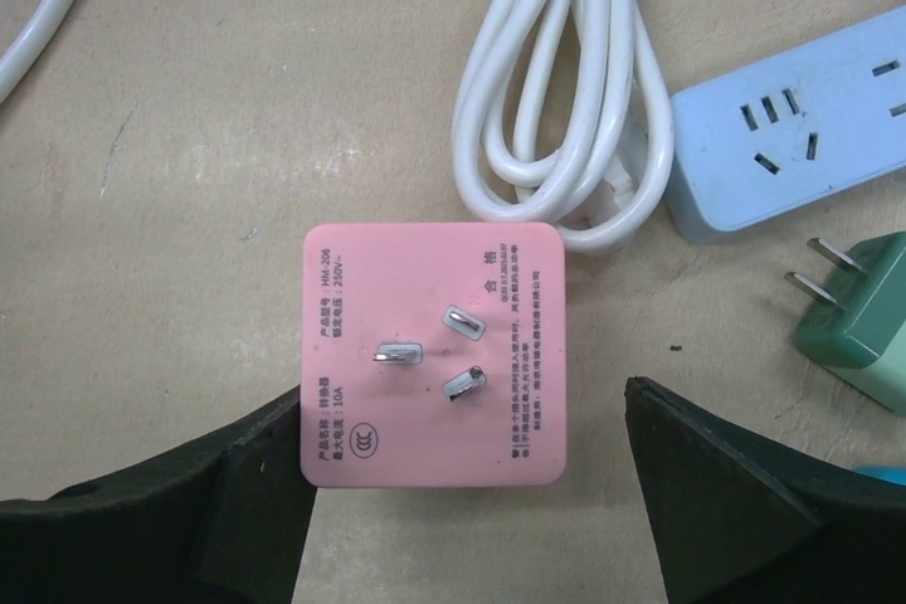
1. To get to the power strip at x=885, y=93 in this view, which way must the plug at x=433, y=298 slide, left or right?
Right.
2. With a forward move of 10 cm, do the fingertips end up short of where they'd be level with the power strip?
No.
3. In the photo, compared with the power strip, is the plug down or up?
Down.
